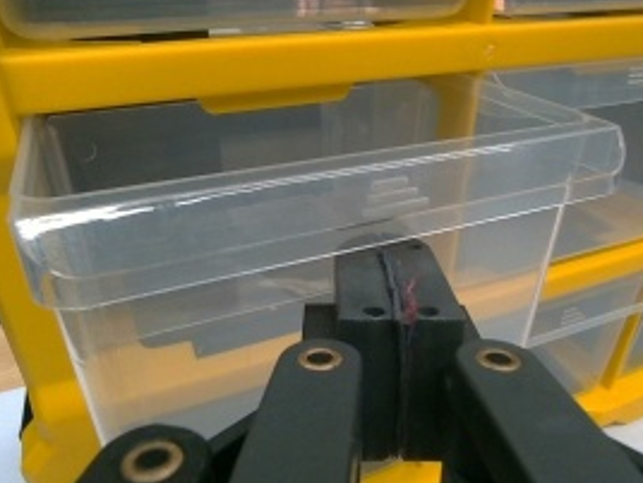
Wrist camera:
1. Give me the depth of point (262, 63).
123 mm.
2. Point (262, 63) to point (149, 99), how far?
27 mm.
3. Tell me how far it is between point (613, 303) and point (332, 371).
205 mm.
